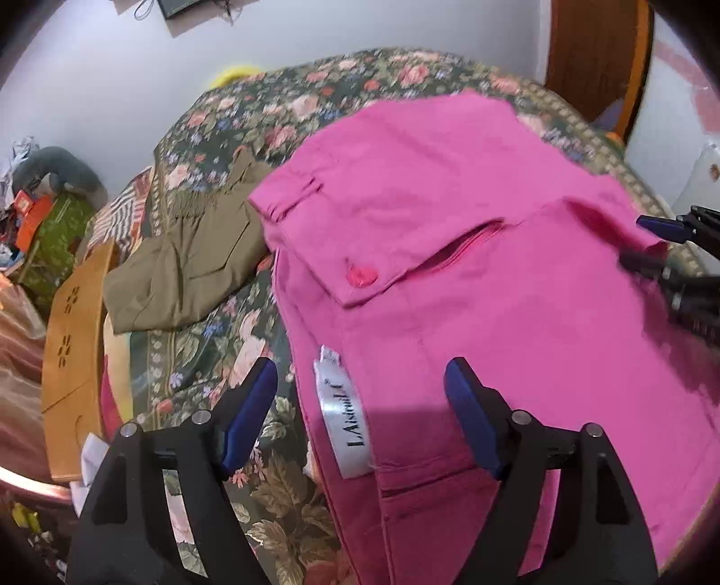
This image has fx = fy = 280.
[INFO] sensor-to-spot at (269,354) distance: 15.7 cm.
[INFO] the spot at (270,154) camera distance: 39.3 cm.
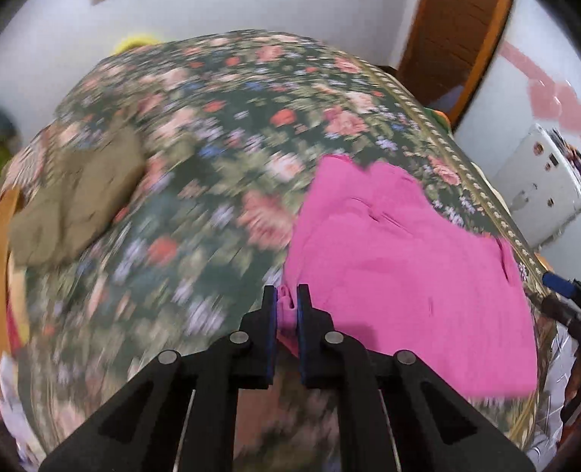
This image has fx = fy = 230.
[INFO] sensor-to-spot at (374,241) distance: 14.7 cm.
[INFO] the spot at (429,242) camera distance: 15.2 cm.
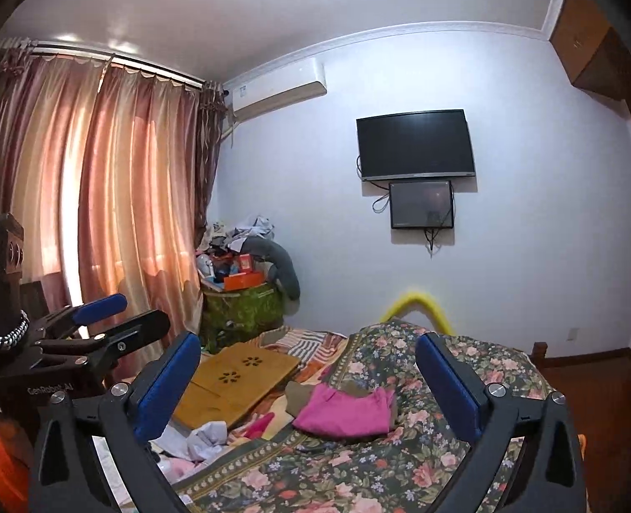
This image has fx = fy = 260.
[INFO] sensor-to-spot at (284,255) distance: 186.9 cm.
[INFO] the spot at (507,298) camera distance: 131.4 cm.
